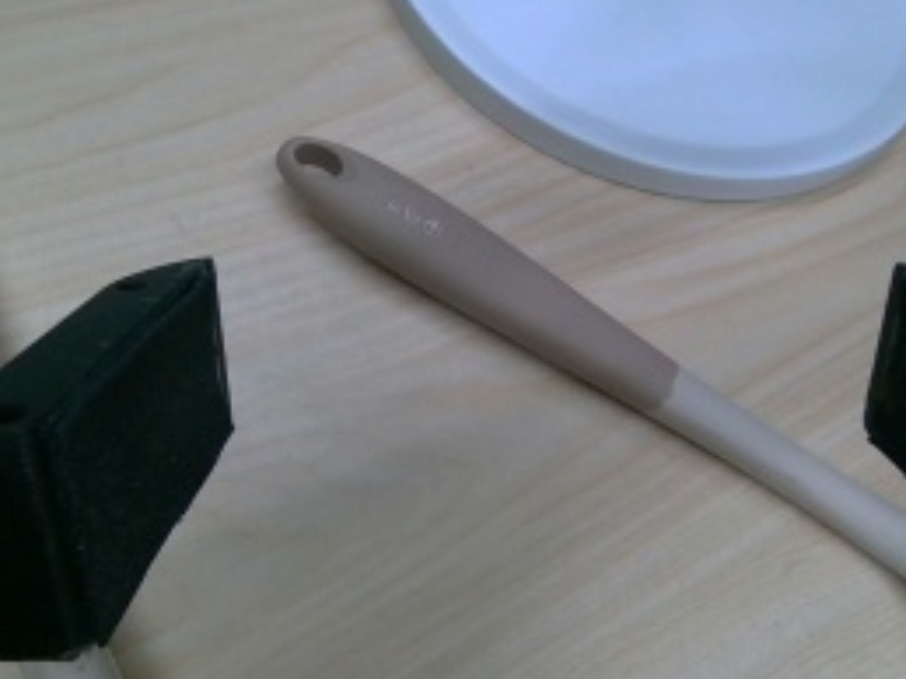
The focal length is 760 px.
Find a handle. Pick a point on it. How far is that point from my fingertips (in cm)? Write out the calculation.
Where the fingertips would meet: at (565, 341), depth ~ 11.2 cm
Handle: at (376, 208), depth ~ 19.4 cm
Ahead = object depth - fingertip depth = 19.4 - 11.2 = 8.2 cm
Right of the fingertips ~ -4.0 cm
Down from the fingertips ~ -2.9 cm
Total distance = sqrt(ahead**2 + right**2 + down**2) = sqrt(8.2**2 + (-4.0)**2 + (-2.9)**2) = 9.6 cm
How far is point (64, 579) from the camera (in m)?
0.068
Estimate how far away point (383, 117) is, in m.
0.225
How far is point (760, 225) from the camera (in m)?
0.235
